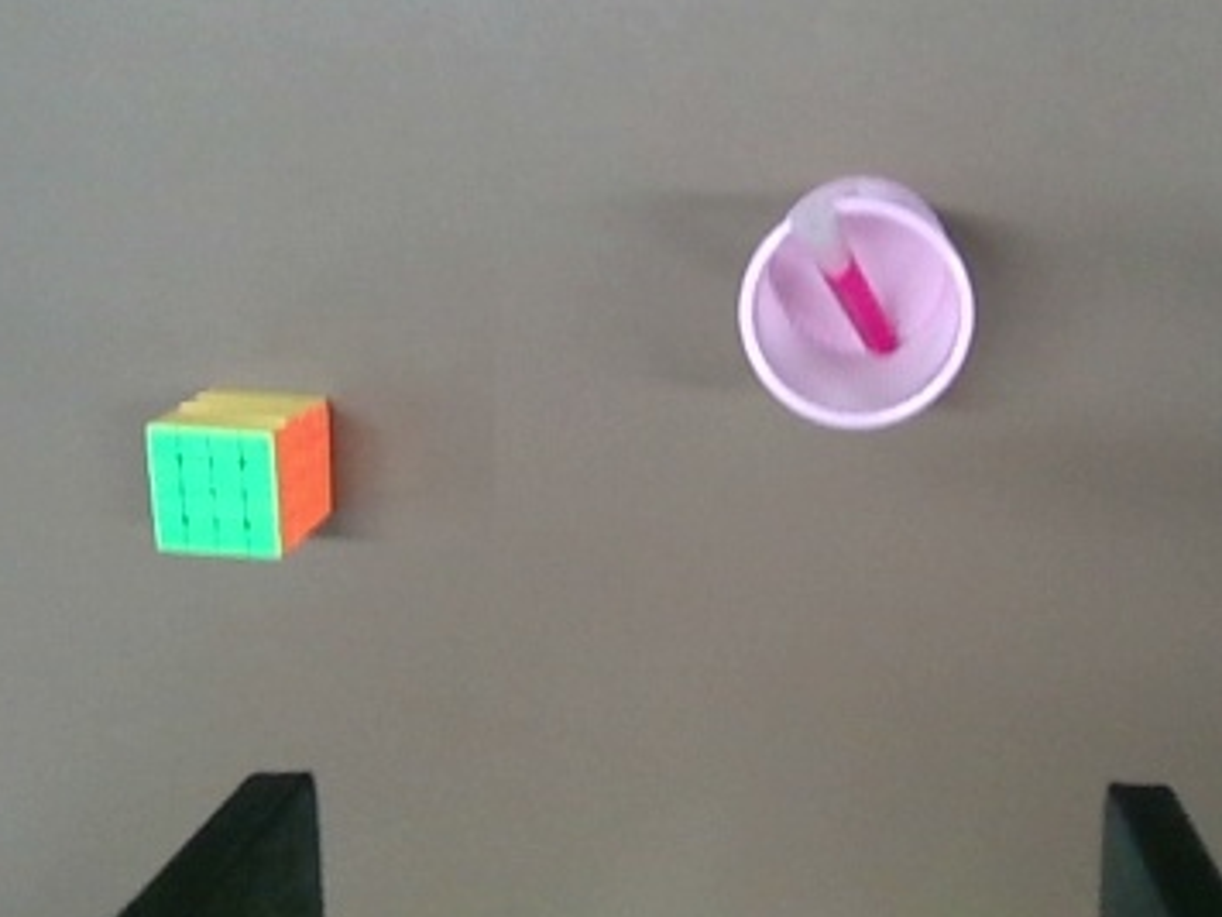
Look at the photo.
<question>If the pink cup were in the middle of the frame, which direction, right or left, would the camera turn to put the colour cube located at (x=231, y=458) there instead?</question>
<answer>left</answer>
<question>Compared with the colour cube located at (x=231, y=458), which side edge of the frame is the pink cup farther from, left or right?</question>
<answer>left</answer>
